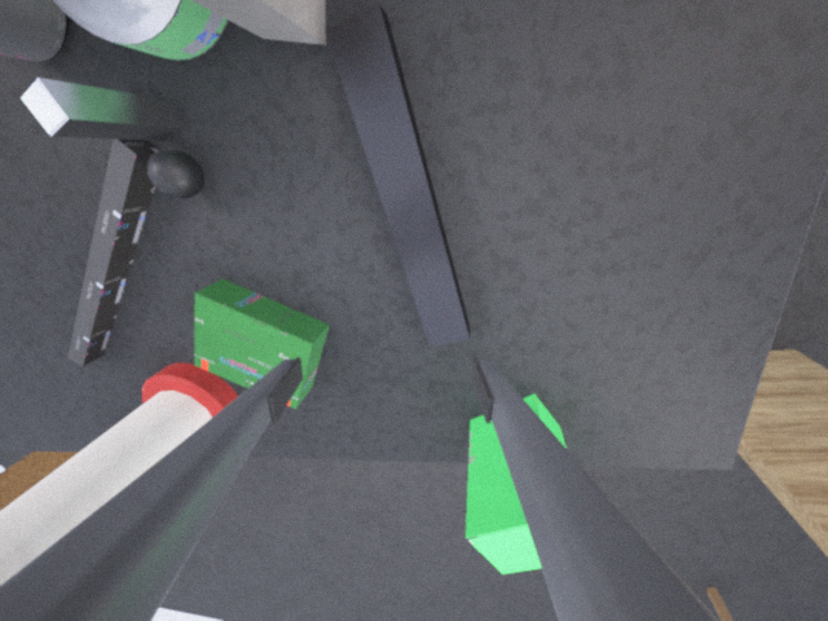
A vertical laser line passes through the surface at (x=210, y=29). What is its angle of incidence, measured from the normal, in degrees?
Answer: about 90 degrees
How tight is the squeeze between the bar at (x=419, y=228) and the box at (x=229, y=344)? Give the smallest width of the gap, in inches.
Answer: about 2.8 inches
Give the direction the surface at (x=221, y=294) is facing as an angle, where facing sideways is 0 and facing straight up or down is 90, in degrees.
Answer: about 0 degrees
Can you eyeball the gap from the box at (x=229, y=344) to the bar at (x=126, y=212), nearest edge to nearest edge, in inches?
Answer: about 2.5 inches
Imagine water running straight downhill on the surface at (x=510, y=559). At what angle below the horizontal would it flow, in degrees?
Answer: about 0 degrees
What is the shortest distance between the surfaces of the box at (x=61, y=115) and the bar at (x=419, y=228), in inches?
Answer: about 4.2 inches
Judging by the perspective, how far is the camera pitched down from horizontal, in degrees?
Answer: about 61 degrees
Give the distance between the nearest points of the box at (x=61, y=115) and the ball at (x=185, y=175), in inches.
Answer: about 0.3 inches
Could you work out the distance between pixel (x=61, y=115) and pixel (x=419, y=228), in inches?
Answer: about 6.3 inches
